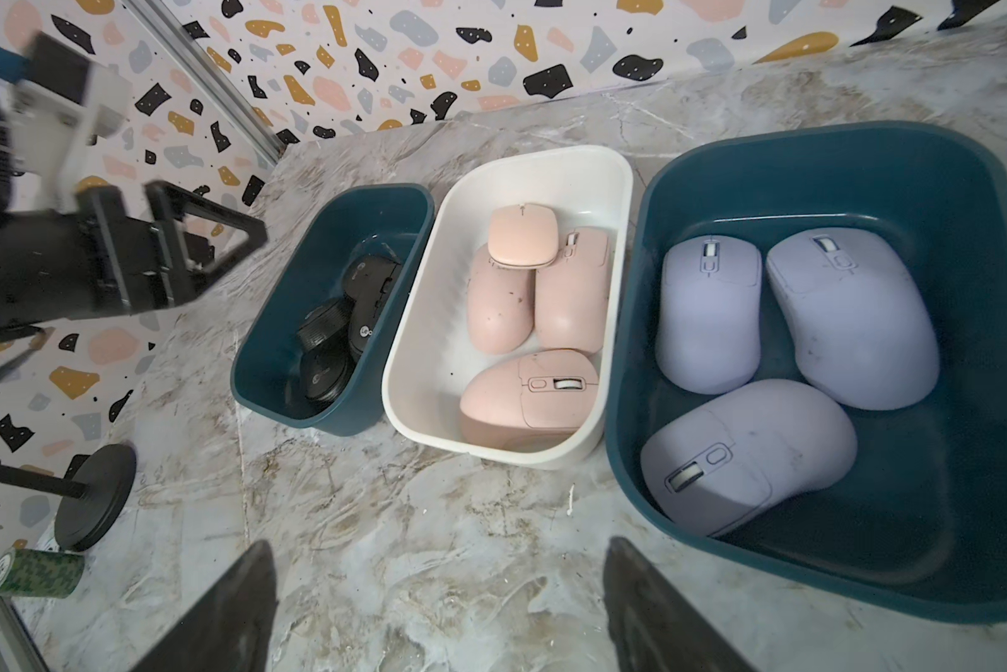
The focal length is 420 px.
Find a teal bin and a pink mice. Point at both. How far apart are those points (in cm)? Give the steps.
Teal bin: at (927, 537), depth ≈ 20.2 cm
Pink mice: at (574, 282), depth ≈ 31.9 cm
Gap across the image ≈ 18.1 cm
Depth gap = 31.9 − 20.2 = 11.7 cm
Total distance = √(gap across the image² + depth gap²) = √(18.1² + 11.7²) = 21.6 cm
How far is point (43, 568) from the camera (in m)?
0.44
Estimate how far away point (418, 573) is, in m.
0.31
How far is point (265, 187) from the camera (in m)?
0.73
